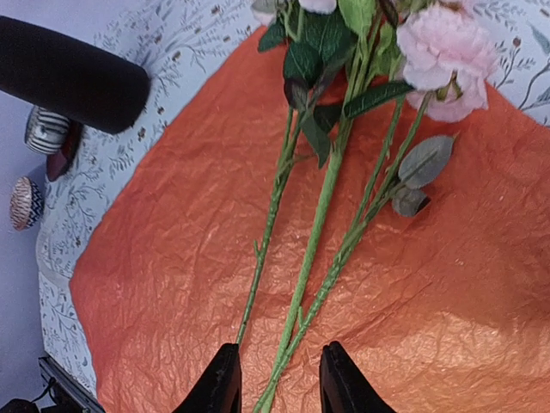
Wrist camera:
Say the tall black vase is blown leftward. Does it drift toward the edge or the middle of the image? the edge
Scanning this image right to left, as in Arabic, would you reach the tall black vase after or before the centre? after
